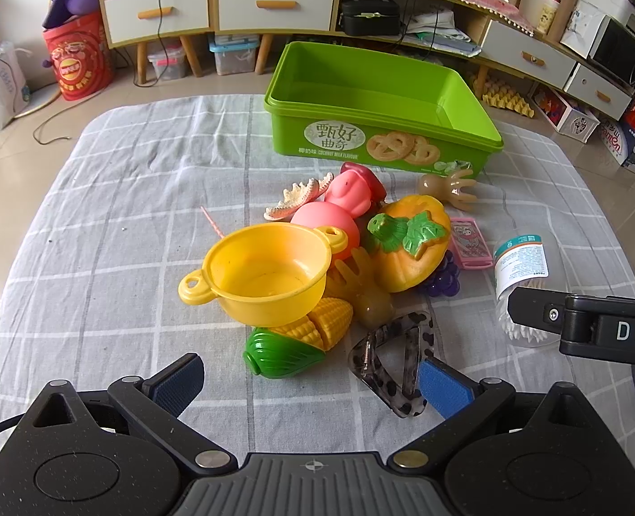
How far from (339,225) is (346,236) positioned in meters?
0.02

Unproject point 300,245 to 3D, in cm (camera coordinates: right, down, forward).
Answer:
(-1.1, -0.8, 22.2)

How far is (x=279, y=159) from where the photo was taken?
0.34 m

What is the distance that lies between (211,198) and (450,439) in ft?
0.93

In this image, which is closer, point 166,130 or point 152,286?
point 152,286

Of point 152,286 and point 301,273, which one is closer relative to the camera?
point 301,273

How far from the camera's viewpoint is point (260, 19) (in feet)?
2.82

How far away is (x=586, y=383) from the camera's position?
21.9cm

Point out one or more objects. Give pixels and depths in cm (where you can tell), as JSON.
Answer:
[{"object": "empty green box", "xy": [382, 109]}, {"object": "orange pumpkin", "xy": [409, 249], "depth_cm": 22.8}, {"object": "yellow pot", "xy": [265, 278], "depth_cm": 22.3}, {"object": "toy corn cob", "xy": [301, 339], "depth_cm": 19.7}, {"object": "speckled hair clip", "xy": [393, 366], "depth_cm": 21.8}]

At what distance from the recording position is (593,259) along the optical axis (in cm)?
31.7

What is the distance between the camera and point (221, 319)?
23.4 cm

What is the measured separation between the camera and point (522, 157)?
41.3cm

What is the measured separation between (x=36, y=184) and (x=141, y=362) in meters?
0.93

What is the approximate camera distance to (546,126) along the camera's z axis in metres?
1.19

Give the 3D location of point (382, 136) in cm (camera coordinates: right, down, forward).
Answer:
(6.4, -11.9, 31.2)

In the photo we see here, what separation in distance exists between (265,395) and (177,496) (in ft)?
0.55

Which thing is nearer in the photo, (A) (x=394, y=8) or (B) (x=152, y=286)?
(B) (x=152, y=286)

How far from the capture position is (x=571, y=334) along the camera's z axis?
9.5cm
